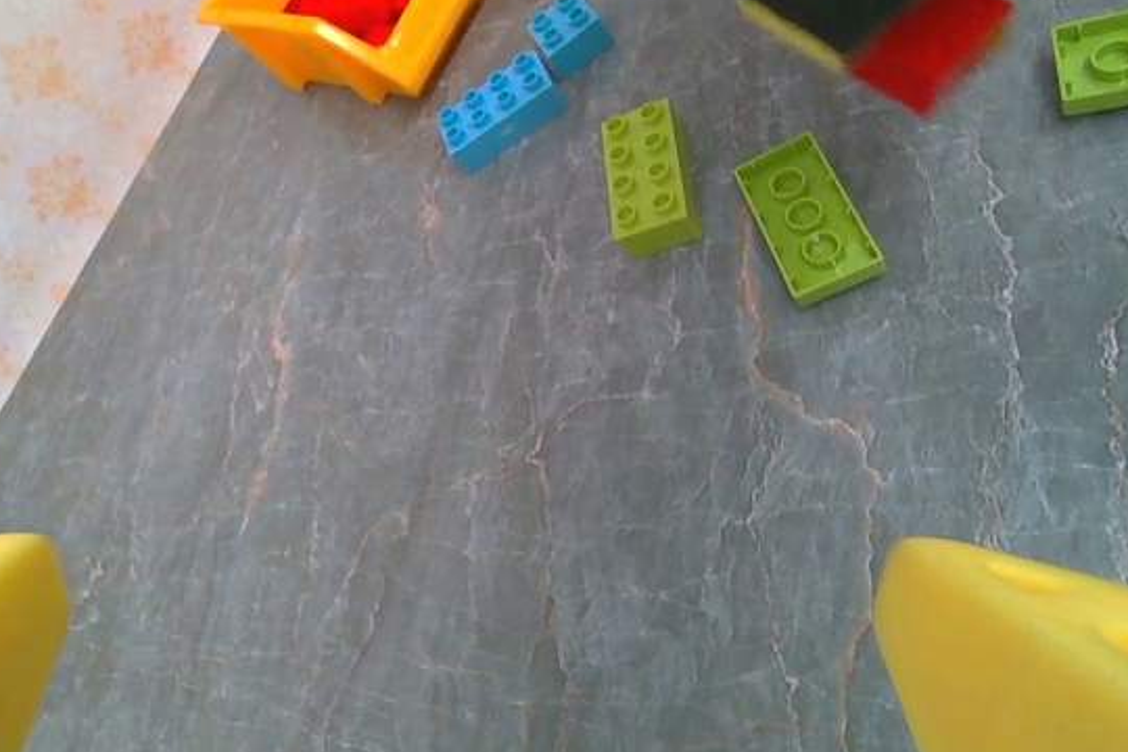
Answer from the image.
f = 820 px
[INFO] straight-line distance the red lego at <938, 38> to the lime green brick at <824, 247>: 10.0 centimetres
[INFO] farther from camera (the red lego at <938, 38> vs the lime green brick at <824, 247>): the lime green brick
[INFO] the lime green brick at <824, 247> grasp width: 3.2 centimetres
